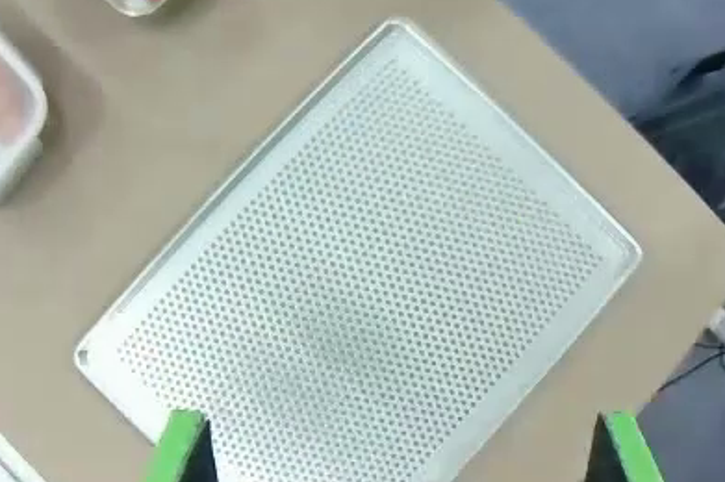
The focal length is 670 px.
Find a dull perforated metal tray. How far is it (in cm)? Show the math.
Location: (368, 297)
Edge pixels: (228, 182), (493, 431)
Size in pixels = √((493 - 228)² + (431 - 182)²) = 364 px
True size ≈ 30.6 cm
Depth = focal length × true size / size in pixels = 670 × 30.6 / 364 = 56.3 cm
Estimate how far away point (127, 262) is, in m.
0.538
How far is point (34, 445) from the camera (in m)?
0.518
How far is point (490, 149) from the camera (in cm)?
57.2
